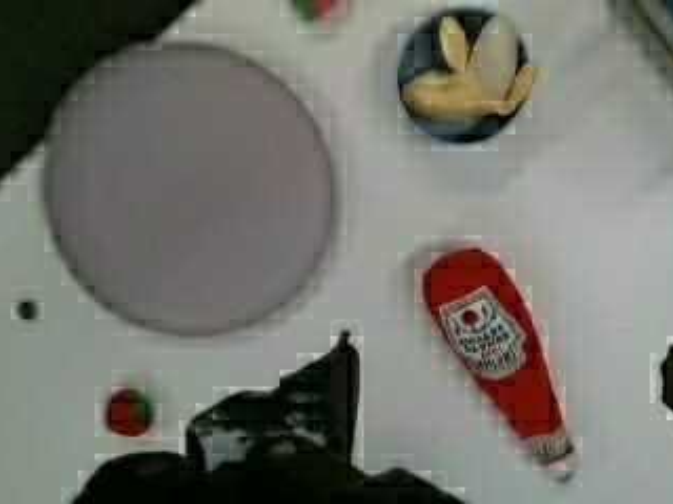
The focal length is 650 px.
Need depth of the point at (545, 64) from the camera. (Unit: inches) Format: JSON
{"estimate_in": 21.4}
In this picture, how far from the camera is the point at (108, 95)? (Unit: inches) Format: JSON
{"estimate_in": 20.8}
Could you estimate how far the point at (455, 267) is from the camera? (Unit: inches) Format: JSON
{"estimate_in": 20.6}
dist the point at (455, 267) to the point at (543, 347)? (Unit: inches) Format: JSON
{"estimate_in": 4.4}
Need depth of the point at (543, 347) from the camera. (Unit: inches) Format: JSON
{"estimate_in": 21.7}
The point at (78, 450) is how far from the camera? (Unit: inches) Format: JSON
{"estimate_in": 22.4}
